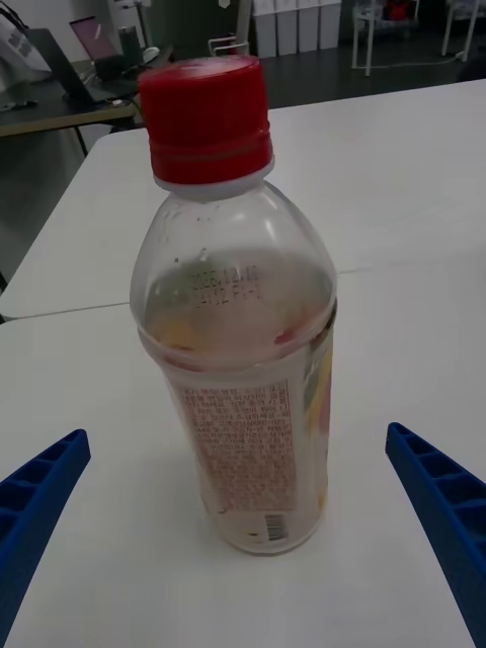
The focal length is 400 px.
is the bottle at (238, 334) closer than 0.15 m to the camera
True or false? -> true
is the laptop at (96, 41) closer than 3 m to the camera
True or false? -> true
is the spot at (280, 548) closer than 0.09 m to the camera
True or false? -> false
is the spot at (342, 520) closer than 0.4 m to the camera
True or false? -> true
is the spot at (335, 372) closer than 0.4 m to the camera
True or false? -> true
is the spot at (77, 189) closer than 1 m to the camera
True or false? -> true
